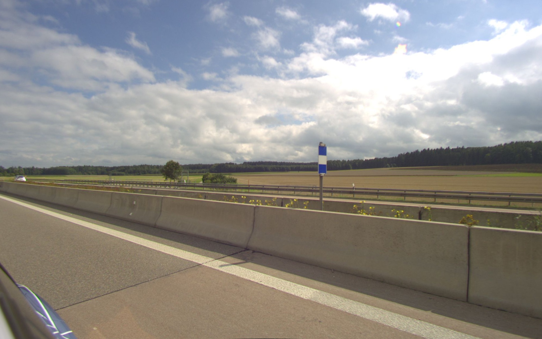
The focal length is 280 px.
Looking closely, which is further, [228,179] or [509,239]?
[228,179]

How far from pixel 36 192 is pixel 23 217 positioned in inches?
354

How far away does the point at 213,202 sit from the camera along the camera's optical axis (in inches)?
359

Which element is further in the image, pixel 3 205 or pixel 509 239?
pixel 3 205

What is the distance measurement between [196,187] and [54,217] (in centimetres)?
2692

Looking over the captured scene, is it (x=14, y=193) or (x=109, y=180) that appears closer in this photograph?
(x=14, y=193)

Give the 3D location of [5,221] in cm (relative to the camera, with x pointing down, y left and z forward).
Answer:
(166, 847, 911)

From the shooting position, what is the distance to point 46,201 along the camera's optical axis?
1508 cm

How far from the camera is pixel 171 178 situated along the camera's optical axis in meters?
78.5

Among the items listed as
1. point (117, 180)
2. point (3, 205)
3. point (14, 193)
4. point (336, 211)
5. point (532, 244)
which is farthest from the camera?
point (117, 180)

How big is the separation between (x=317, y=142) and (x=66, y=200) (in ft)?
43.0

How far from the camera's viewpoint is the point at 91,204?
11138 millimetres

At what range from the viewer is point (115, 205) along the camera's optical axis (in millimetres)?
9706

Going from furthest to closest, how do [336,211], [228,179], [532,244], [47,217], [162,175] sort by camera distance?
[162,175] → [228,179] → [47,217] → [336,211] → [532,244]

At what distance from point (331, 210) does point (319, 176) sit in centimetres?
173

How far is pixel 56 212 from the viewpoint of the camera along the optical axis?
1132 centimetres

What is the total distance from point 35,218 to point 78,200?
2586 mm

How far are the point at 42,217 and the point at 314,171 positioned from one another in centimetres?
990

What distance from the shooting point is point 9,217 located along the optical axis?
999 cm

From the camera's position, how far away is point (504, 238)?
313 centimetres

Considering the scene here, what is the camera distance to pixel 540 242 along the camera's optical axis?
2964 mm

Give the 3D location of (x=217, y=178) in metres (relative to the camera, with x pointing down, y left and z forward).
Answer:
(2.57, 13.50, 76.65)

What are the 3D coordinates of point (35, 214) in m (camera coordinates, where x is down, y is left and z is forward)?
(1.68, 8.72, 10.61)
